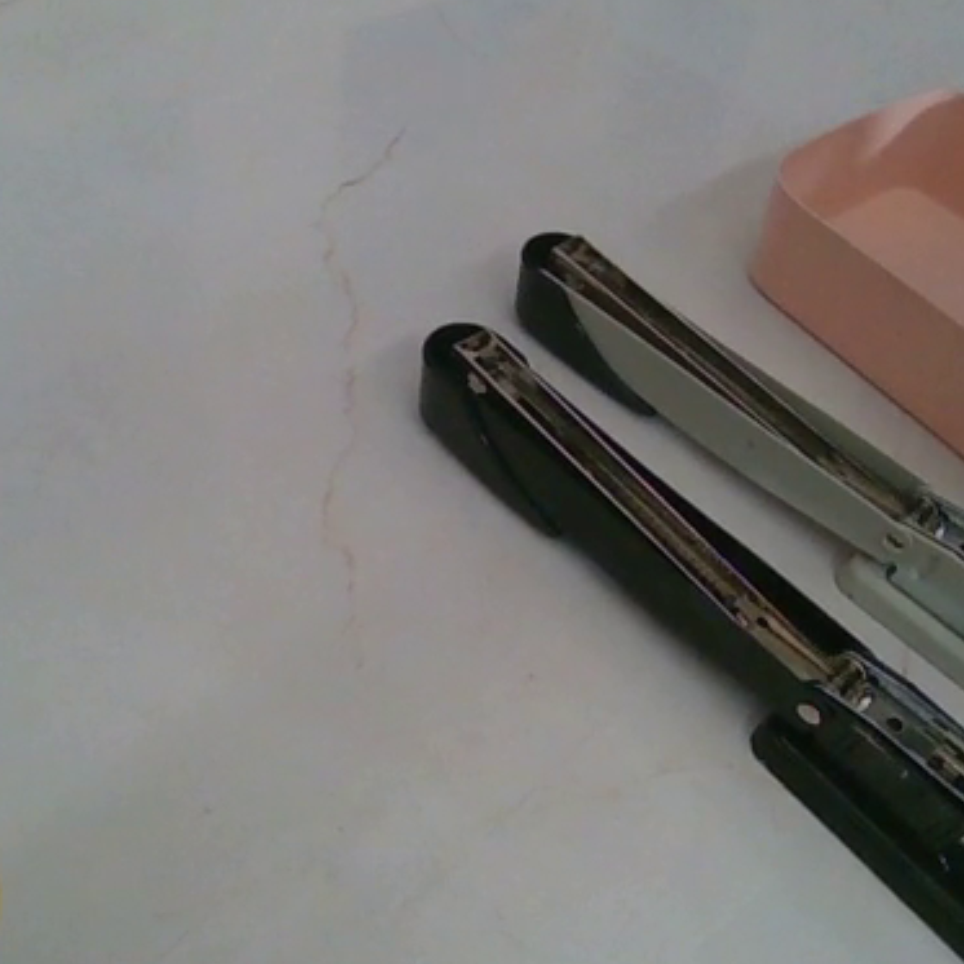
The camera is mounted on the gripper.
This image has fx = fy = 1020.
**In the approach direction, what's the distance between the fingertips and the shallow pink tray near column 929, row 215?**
It's 35.0 cm.

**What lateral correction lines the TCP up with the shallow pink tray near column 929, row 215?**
Best guess: 17.9 cm right.

